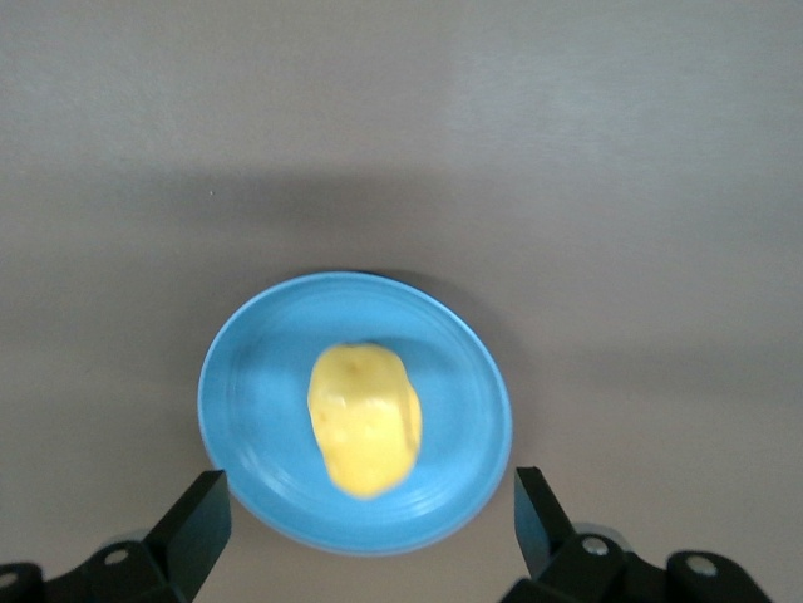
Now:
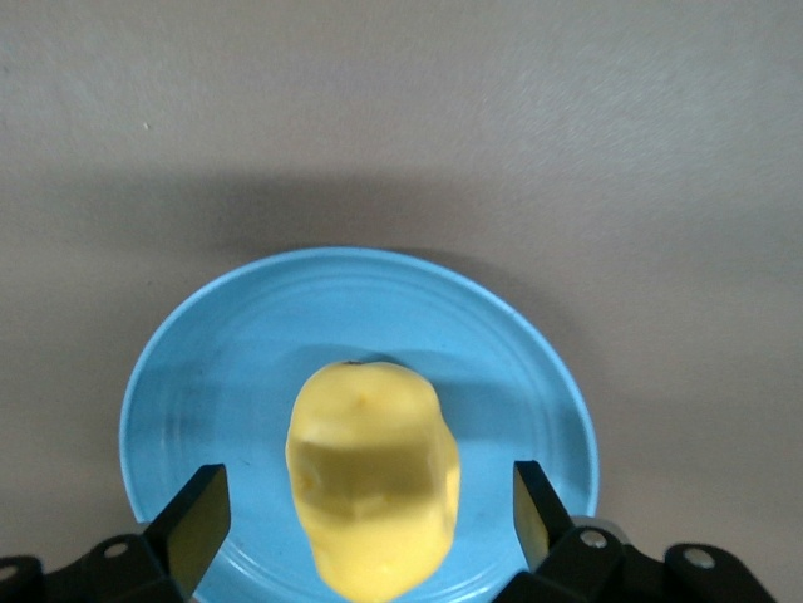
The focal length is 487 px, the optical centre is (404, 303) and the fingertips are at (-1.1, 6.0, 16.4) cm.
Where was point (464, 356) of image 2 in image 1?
[423, 337]
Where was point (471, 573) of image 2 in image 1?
[431, 488]
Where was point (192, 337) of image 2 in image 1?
[245, 328]
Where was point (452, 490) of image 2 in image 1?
[415, 425]
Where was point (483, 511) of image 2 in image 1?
[438, 445]
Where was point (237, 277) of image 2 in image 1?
[273, 292]
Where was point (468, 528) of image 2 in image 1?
[429, 457]
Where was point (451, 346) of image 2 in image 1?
[414, 331]
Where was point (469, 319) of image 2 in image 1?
[426, 315]
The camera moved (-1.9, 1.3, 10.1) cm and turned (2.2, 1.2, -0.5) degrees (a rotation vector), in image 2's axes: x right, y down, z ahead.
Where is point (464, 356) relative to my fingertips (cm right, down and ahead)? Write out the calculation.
Same point in image 1: (423, 337)
Lens distortion: small
Corrected for the turn = (423, 337) rotated by (-2.2, -1.2, 0.5) degrees = (412, 356)
Disparity in x = 412 − 464 = -52 px
Pixels from centre = 412 − 404 = 8 px
Depth = (focal length × move right − pixels from centre × move ahead) / disparity = (487 × (-1.9) − 8 × 10.1) / (-52) = (-925.3 − 80.8) / (-52) = -1006.1 / (-52) = 19.3 cm
Right of the camera = (x − centre x) × depth / focal length = (464 − 404) × 19.3 / 487 = 2.4 cm
Down from the camera = (y − centre y) × depth / focal length = (356 − 303) × 19.3 / 487 = 2.1 cm
From the fingertips = (right, down, depth) − fingertips = (2.4, 2.1, 19.3) − (-1.1, 6.0, 16.4) = (3.5, -3.9, 2.9) cm
Would closing now pinch that exact spot? no
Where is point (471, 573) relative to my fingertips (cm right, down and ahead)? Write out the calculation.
Same point in image 1: (431, 488)
Lens distortion: small
Corrected for the turn = (431, 488) rotated by (-2.2, -1.2, 0.5) degrees = (419, 510)
Disparity in y = 510 − 573 = -63 px
Pixels from centre = 510 − 303 = 207 px
Depth = (focal length × move down − pixels from centre × move ahead) / disparity = (487 × 1.3 − 207 × 10.1) / (-63) = (633.1 − 2090.7) / (-63) = -1457.6 / (-63) = 23.1 cm
Right of the camera = (x − centre x) × depth / focal length = (471 − 404) × 23.1 / 487 = 3.2 cm
Down from the camera = (y − centre y) × depth / focal length = (573 − 303) × 23.1 / 487 = 12.8 cm
From the fingertips = (right, down, depth) − fingertips = (3.2, 12.8, 23.1) − (-1.1, 6.0, 16.4) = (4.3, 6.8, 6.7) cm
Would closing now pinch that exact spot? no
